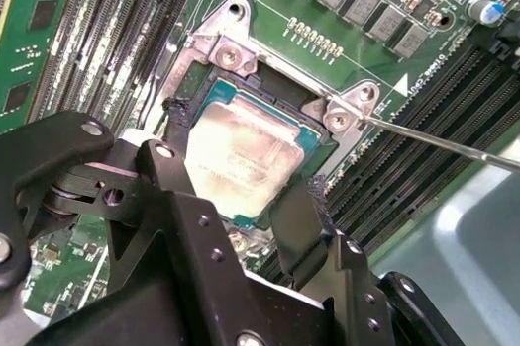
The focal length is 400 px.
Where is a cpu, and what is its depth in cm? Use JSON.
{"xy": [241, 146], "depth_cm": 14.7}
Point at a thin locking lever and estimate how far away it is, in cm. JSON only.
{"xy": [449, 146], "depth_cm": 10.6}
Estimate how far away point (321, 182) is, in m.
0.155
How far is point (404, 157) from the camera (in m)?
0.153
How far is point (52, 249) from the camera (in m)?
0.192
